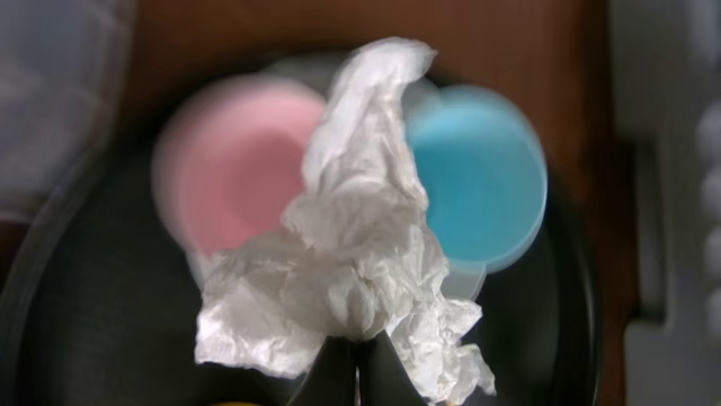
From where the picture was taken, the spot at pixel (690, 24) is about 10 inches away.
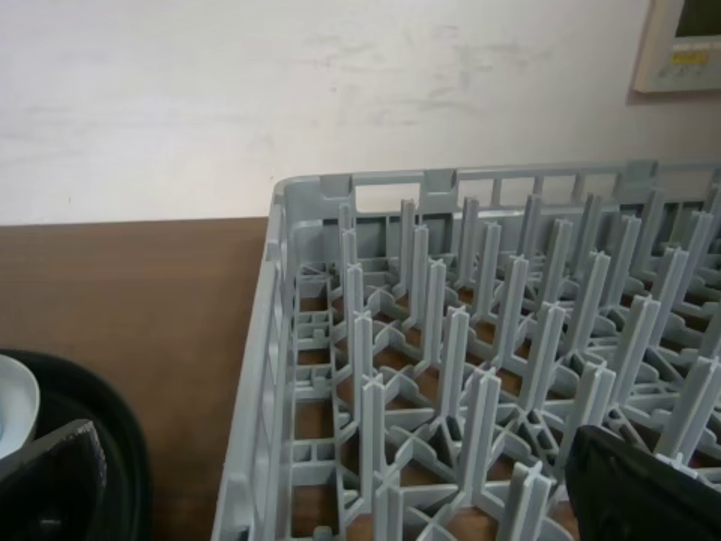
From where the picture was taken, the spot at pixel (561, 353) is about 14 inches away.
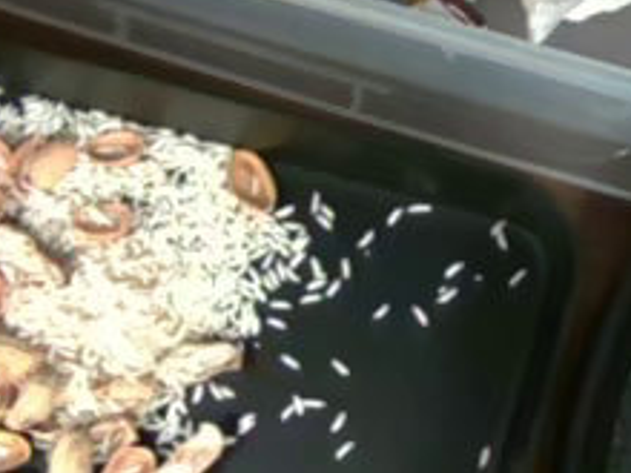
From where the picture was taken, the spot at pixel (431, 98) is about 12 inches away.
